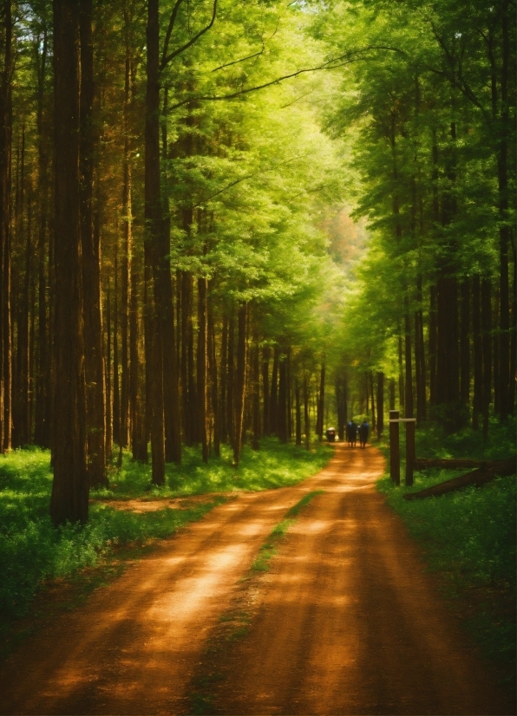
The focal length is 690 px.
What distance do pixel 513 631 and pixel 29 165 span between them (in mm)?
25029

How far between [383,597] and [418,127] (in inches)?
667

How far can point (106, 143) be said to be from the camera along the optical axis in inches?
709

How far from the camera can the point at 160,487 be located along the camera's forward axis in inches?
752

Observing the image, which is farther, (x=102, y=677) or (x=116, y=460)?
(x=116, y=460)

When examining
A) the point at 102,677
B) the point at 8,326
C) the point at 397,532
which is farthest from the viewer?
the point at 8,326

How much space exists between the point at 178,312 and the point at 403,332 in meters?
9.48

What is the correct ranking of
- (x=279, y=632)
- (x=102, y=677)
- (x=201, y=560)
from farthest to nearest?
(x=201, y=560) > (x=279, y=632) > (x=102, y=677)

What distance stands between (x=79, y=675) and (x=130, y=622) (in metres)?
1.53

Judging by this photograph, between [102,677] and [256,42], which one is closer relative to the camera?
[102,677]

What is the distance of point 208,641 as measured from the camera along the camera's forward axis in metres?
7.27

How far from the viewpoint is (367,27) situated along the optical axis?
20.4 meters

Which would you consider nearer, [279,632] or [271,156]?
[279,632]

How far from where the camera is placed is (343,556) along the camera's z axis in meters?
11.3

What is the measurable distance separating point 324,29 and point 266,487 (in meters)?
15.2

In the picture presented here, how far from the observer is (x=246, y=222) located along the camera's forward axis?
2177cm

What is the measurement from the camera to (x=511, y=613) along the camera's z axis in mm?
7367

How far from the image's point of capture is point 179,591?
9250mm

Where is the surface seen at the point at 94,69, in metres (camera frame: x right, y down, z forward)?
(-4.48, -7.91, 18.81)

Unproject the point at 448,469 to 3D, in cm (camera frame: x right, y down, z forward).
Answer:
(493, 290, 1786)

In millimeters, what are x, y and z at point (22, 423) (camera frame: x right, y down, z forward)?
(-10123, 2805, 29375)

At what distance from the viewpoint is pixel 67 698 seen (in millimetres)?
5887

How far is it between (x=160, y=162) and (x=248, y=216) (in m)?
3.19
